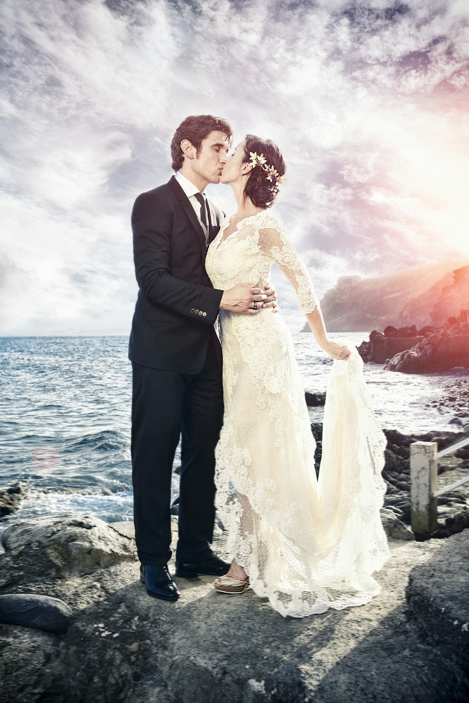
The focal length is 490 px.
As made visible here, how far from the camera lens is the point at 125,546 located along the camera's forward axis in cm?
355

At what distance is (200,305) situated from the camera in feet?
8.89

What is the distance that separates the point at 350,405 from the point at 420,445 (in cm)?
109

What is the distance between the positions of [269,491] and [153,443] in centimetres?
73

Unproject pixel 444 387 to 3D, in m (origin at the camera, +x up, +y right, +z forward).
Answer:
(-1.77, 10.39, 24.08)

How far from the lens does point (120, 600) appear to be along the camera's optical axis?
9.35 feet

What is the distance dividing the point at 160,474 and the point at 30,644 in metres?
1.03

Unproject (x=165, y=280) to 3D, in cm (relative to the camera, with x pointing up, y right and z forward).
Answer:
(39, -38, 270)

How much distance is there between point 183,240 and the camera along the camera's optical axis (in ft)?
9.48

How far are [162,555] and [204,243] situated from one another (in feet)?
6.20

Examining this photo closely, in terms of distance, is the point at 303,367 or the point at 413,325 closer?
the point at 303,367

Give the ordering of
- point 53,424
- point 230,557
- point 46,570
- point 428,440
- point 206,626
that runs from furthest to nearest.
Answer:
point 53,424 → point 428,440 → point 230,557 → point 46,570 → point 206,626

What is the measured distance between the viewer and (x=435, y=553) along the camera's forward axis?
3094mm

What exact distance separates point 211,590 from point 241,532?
1.44ft

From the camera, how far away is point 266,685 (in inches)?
82.4

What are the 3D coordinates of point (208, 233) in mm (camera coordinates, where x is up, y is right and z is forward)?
(746, -164, 3068)

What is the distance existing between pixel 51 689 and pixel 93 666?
20 centimetres

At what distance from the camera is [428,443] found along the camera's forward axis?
381cm

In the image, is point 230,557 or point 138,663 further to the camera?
point 230,557

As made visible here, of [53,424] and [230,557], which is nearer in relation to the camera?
[230,557]

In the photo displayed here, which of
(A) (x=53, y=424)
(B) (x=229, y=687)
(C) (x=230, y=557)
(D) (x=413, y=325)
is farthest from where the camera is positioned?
(D) (x=413, y=325)

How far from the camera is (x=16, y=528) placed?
3840mm

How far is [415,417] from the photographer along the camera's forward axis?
52.9 ft
